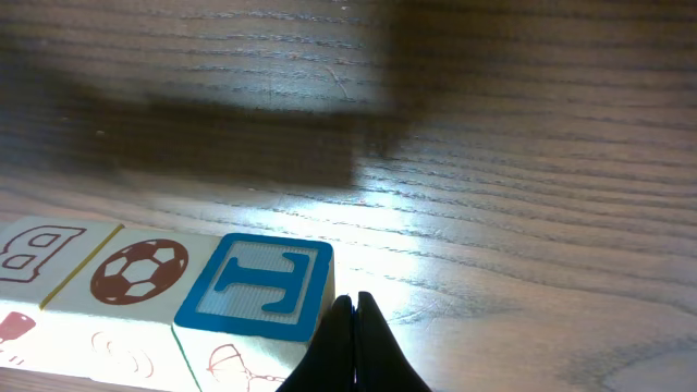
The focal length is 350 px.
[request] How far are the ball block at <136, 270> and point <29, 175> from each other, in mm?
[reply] 91
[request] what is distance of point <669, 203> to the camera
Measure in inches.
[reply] 4.4
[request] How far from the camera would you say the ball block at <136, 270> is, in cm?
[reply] 9.4
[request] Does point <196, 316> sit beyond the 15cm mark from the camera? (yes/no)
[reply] No
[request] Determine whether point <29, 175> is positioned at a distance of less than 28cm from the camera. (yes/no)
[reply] Yes
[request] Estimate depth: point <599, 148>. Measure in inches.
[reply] 4.2
